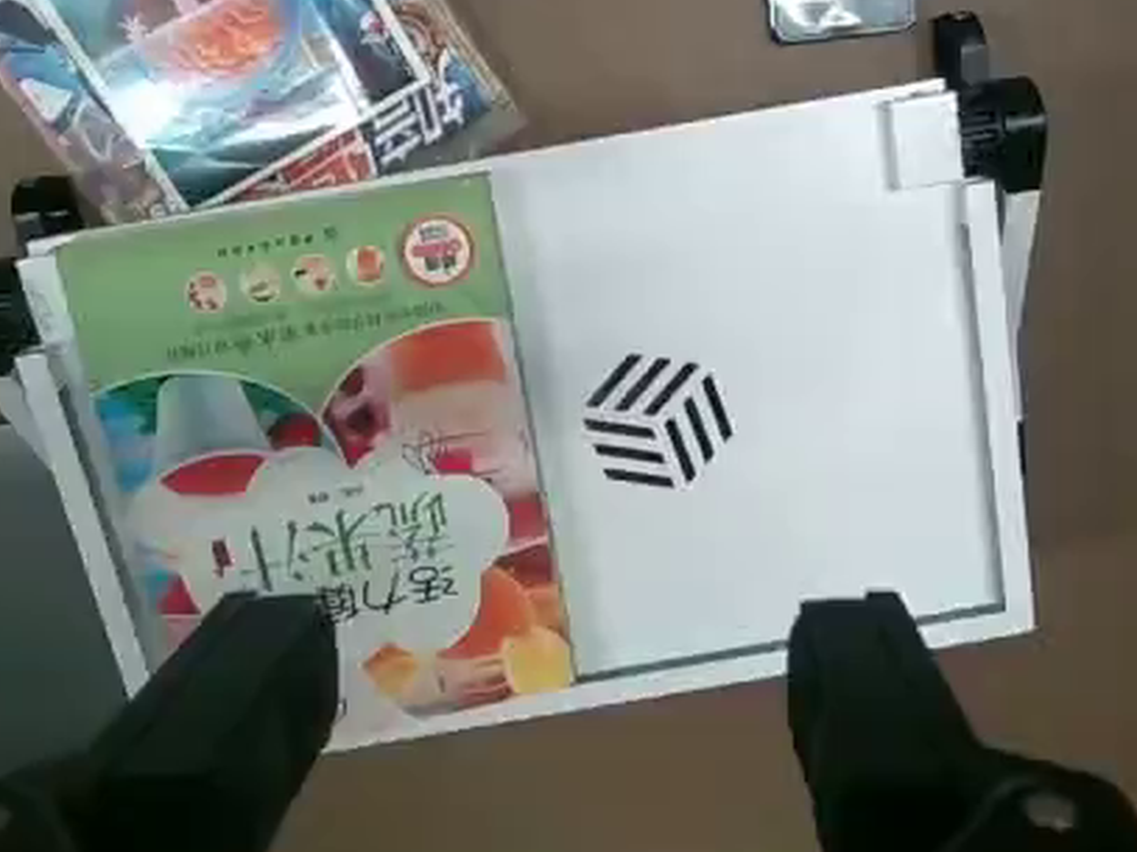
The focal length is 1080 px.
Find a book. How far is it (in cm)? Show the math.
Position in the image: (300, 367)
Edge pixels: (107, 505), (528, 430)
Size in pixels = √((528 - 107)² + (505 - 430)²) = 428 px
Actual size ≈ 18.7 cm
Depth = focal length · actual size / size in pixels = 1080 · 18.7 / 428 = 47.2 cm
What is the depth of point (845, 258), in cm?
46.7
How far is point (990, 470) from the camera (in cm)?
48.4
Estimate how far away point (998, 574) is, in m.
0.50
